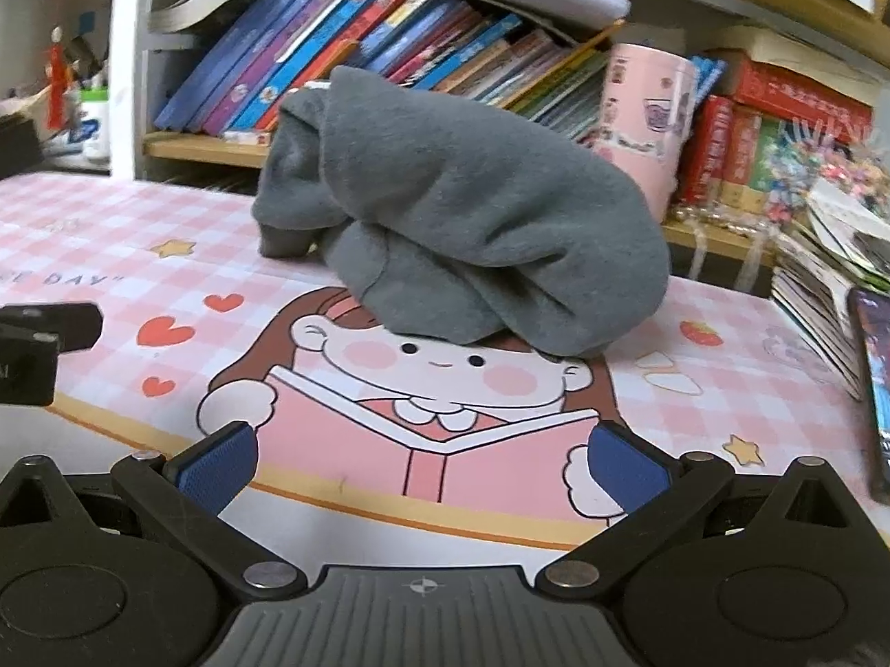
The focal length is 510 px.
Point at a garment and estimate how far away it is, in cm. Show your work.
Pixel: (465, 231)
Edge pixels: (433, 339), (498, 109)
Size in the image = √((498 − 433)² + (339 − 109)²) = 239 px
Real size ≈ 13.0 cm
Distance from the camera = focal length × real size ÷ size in the image = 510 × 13.0 ÷ 239 = 27.7 cm
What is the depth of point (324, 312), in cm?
30.2
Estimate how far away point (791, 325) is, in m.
0.38
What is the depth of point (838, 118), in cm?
41.8
